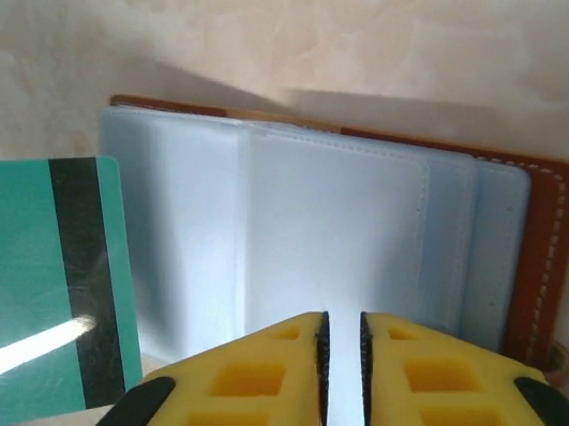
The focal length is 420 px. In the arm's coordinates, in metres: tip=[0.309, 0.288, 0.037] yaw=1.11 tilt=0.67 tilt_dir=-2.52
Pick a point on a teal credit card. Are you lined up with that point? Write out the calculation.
Teal credit card: at (54, 276)
Going straight down, the gripper lands at: (377, 309)
Offset right in the image ≈ -0.092 m
Offset up in the image ≈ -0.001 m
Image right, in the arm's axes = (cos(yaw), sin(yaw)) = (cos(1.11), sin(1.11)) = (0.445, 0.896)
Image up, in the arm's axes = (-sin(yaw), cos(yaw)) = (-0.896, 0.445)
Move = offset right × image right + offset up × image up = -0.092 × (0.445, 0.896) + (-0.001) × (-0.896, 0.445) = (-0.040, -0.083) m
New position = tip + move = (0.309, 0.288) + (-0.040, -0.083) = (0.269, 0.205) m
Distance to move = √((-0.040)² + (-0.083)²) = 0.092 m
Lined up (within 0.02 m)? 0.092 ≥ 0.02, so no
